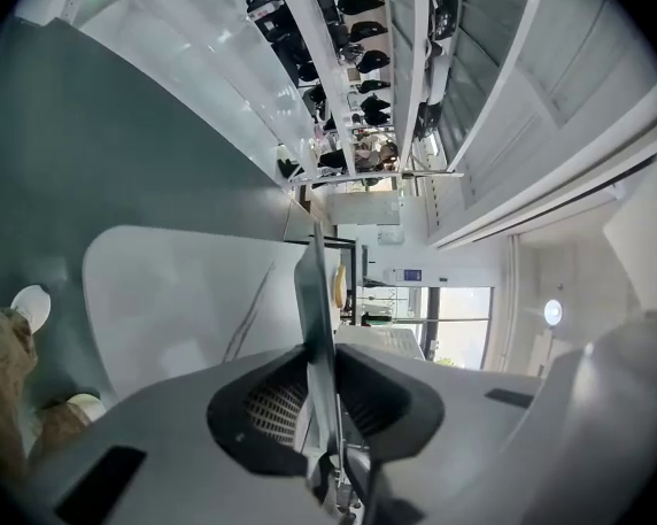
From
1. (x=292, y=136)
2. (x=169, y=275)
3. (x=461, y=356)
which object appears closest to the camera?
(x=169, y=275)

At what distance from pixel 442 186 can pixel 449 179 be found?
1.465ft

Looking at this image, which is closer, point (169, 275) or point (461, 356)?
point (169, 275)

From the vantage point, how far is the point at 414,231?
4195 mm

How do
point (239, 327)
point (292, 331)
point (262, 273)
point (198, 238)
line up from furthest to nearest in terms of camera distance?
point (292, 331) > point (262, 273) > point (239, 327) > point (198, 238)

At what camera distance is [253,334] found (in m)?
0.182

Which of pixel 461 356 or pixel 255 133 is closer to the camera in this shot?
pixel 255 133

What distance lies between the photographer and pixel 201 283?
11.9 centimetres

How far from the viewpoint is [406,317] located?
4307mm

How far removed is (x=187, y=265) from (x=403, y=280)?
4647mm

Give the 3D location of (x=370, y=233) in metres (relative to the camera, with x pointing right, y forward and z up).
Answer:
(1.066, 4.322, 0.726)

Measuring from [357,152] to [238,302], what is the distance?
64.52 inches

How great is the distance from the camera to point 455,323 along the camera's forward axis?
3959 mm

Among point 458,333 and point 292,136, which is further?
point 458,333

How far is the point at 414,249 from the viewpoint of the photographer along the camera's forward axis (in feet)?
13.766

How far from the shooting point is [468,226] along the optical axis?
234.0 centimetres

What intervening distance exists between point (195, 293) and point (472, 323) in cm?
568.8

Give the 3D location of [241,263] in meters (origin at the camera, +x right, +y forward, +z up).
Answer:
(-0.089, 0.167, -0.001)

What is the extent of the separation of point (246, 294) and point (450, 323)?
17.436ft

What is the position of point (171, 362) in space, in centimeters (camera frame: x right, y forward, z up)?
(-11.0, 8.6, -7.2)

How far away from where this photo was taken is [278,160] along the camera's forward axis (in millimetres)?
1941

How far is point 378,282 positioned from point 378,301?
1.695ft

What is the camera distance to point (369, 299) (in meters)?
4.422
